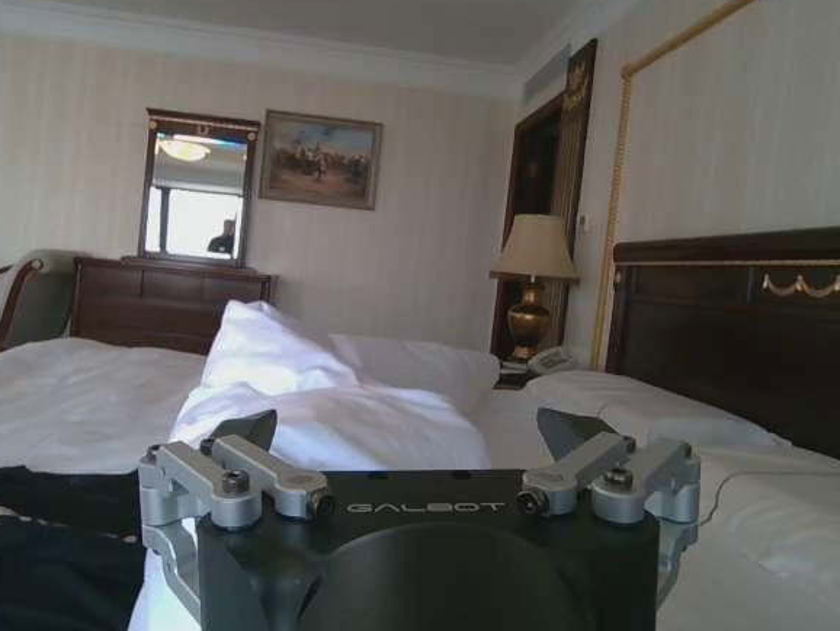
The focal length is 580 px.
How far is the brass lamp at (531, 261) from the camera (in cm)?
278.6
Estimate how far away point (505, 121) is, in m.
4.008
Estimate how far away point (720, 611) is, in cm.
83.7
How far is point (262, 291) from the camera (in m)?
3.438
